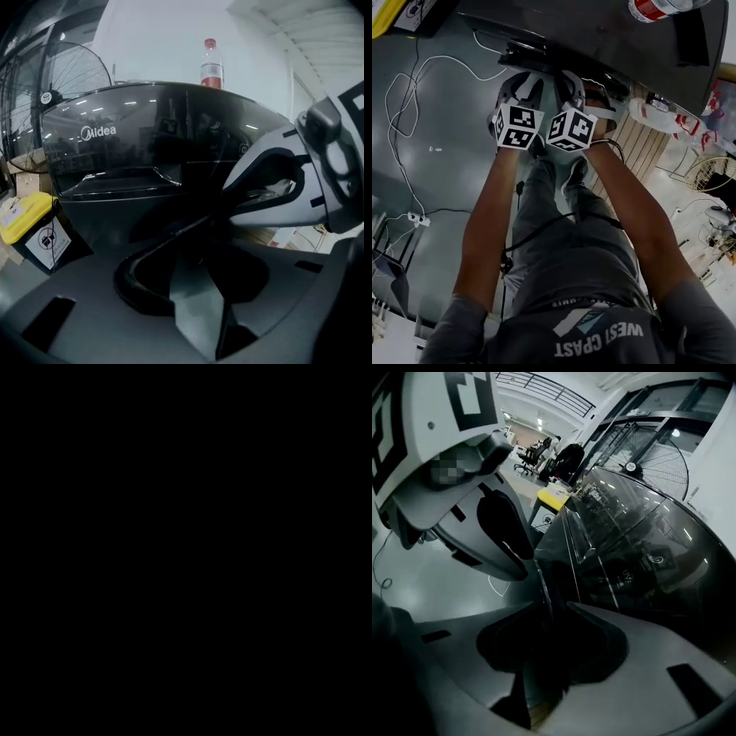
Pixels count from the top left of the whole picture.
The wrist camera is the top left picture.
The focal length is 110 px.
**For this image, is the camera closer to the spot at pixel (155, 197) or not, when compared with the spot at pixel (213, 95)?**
no

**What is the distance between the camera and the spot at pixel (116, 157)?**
114 millimetres

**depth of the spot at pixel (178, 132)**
116 millimetres

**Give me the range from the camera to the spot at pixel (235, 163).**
146 millimetres

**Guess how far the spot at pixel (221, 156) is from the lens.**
138 millimetres

